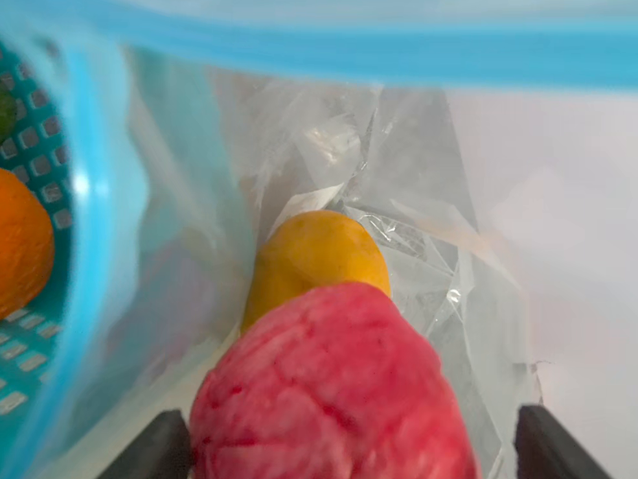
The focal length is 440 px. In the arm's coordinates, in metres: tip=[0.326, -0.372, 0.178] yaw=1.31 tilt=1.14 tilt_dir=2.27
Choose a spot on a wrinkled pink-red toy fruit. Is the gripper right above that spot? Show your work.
Wrinkled pink-red toy fruit: at (333, 443)
Where the gripper would land: (340, 439)
Error right in the picture ≈ -0.015 m
Error up in the picture ≈ 0.002 m
Picture right, in the arm's axes = (cos(yaw), sin(yaw)) = (cos(1.31), sin(1.31)) = (0.258, 0.966)
Picture up, in the arm's axes = (-sin(yaw), cos(yaw)) = (-0.966, 0.258)
Move = error right · picture right + error up · picture up = -0.015 · (0.258, 0.966) + 0.002 · (-0.966, 0.258) = (-0.006, -0.014) m
New position = tip + move = (0.326, -0.372) + (-0.006, -0.014) = (0.320, -0.386) m
Length of the move = √((-0.006)² + (-0.014)²) = 0.015 m
Lined up (within 0.02 m)? 0.015 < 0.02, so yes
